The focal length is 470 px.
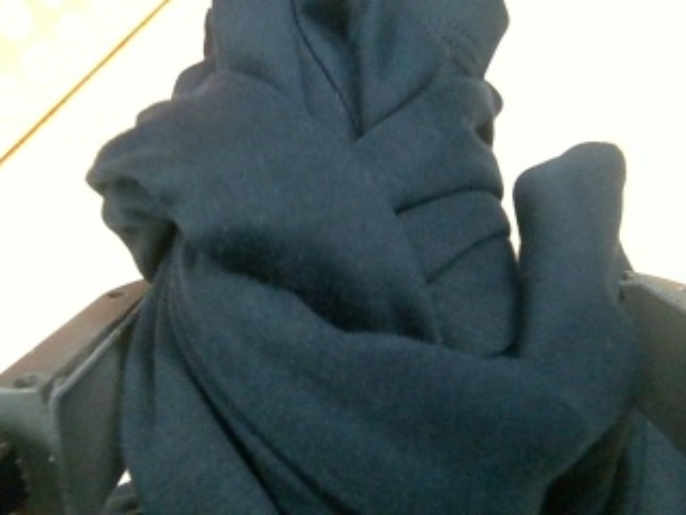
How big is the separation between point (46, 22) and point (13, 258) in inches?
2.82

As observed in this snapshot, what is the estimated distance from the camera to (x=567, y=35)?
0.218 metres

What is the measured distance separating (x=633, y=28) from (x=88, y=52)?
0.245m

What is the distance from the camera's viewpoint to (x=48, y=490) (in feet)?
0.186

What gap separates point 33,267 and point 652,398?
0.535ft

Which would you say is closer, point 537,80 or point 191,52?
point 191,52

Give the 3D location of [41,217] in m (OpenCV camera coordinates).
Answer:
(-0.096, -0.013, 0.149)

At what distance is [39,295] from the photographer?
0.462ft

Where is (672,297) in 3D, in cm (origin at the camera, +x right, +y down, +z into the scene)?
(5.3, 0.6, 7.4)

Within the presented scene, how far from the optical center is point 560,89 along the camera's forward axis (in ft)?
0.673

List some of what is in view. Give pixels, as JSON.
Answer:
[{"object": "bunched dark cloth", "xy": [346, 322]}]

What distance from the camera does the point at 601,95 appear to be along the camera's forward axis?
8.17 inches

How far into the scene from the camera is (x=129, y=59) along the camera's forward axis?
175 mm

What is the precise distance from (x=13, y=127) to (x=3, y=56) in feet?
0.082

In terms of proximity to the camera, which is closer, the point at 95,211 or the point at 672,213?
the point at 95,211

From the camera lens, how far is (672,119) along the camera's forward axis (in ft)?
0.687

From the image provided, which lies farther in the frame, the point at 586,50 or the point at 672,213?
the point at 586,50

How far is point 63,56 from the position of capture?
15.2 centimetres
